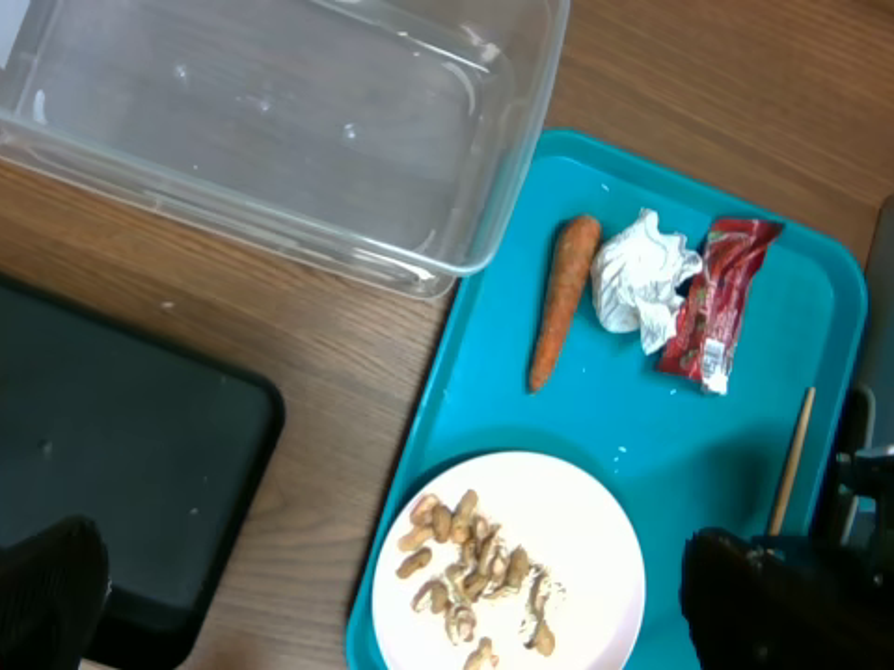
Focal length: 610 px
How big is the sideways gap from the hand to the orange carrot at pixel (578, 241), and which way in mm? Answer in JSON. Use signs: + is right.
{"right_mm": 123}
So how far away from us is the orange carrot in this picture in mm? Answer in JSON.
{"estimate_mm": 409}
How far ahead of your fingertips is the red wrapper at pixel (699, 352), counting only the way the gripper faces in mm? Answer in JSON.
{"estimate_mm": 301}
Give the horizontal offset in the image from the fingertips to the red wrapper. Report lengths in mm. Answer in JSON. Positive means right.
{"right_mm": 211}
